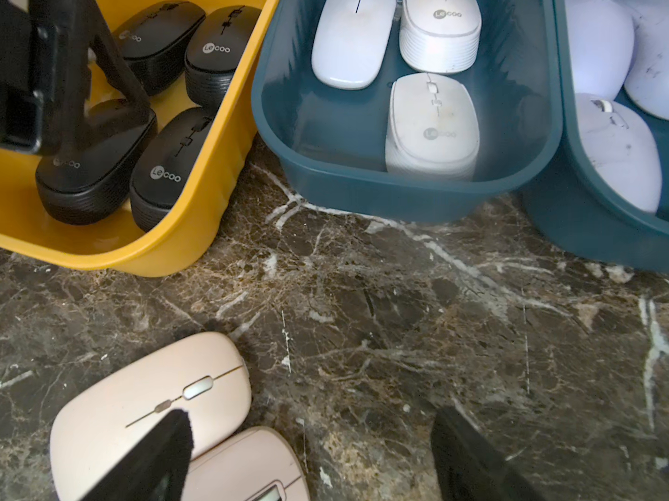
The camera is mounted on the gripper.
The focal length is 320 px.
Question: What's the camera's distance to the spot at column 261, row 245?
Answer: 21.3 centimeters.

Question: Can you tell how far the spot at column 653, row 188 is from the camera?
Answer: 19.5 centimeters.

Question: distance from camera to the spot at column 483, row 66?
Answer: 25.1 centimeters.

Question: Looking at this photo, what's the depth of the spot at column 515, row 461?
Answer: 18.0 centimeters.

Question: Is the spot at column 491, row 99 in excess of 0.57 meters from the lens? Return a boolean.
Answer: False

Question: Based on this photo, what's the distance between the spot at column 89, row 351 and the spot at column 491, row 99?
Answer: 31.3 centimeters.

